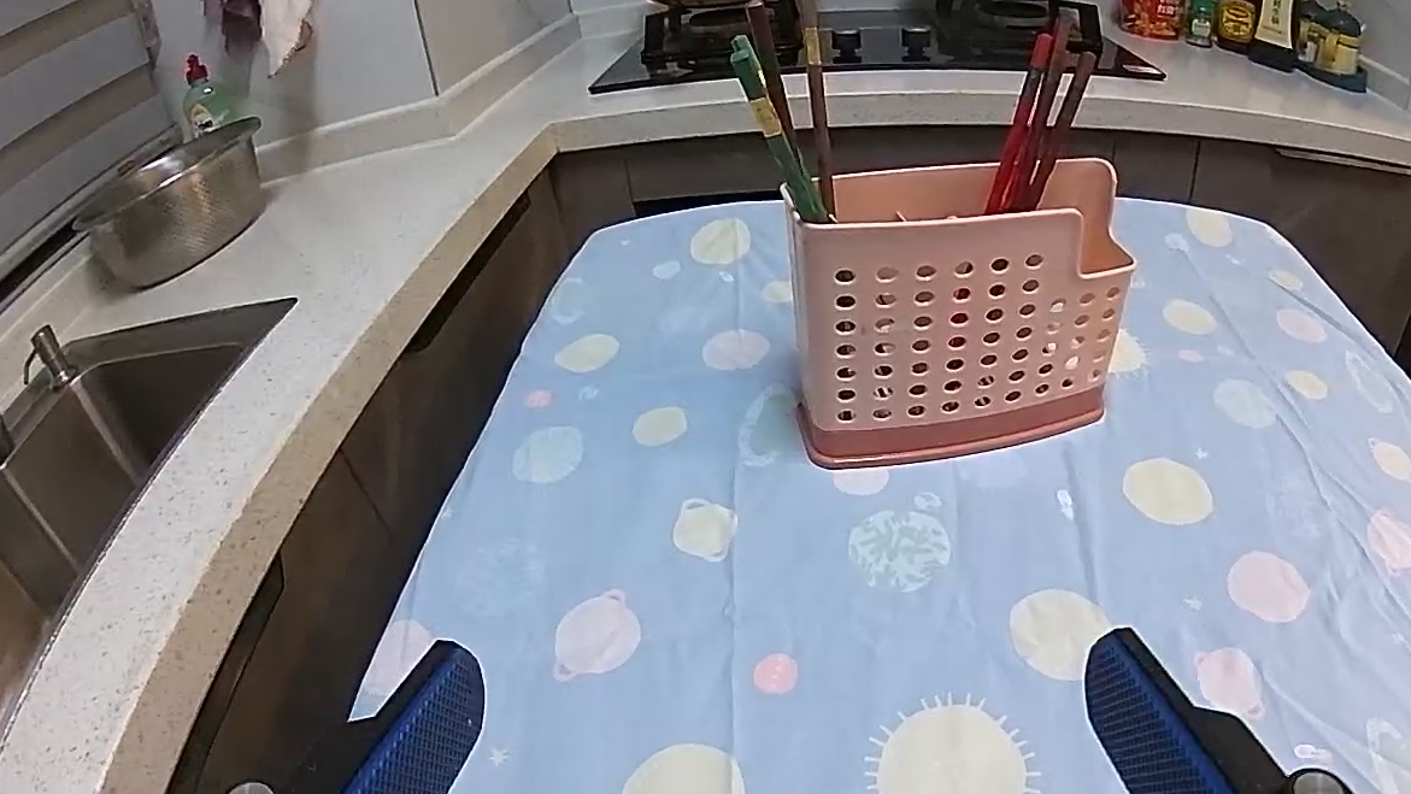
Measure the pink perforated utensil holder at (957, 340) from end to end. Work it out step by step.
Physical span: about 15.2 cm
Edges: (956, 165), (974, 451)
Span in the image = sqrt((974 - 956)^2 + (451 - 165)^2) = 287 px
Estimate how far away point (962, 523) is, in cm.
37.0
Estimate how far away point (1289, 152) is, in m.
0.754
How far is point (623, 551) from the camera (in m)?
0.374
